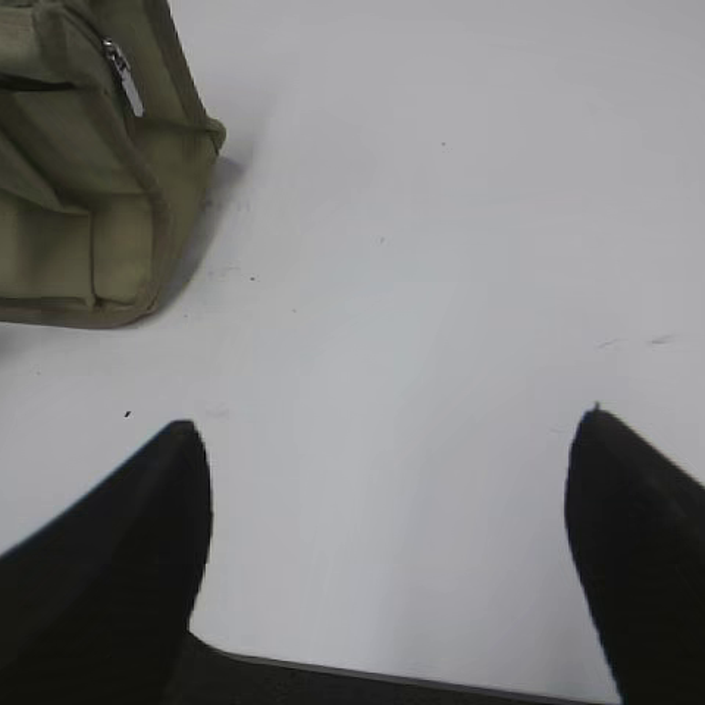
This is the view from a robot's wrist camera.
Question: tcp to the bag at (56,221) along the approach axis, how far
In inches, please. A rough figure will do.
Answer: 11 in

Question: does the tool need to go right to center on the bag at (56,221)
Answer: no

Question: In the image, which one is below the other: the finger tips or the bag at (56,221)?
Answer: the finger tips

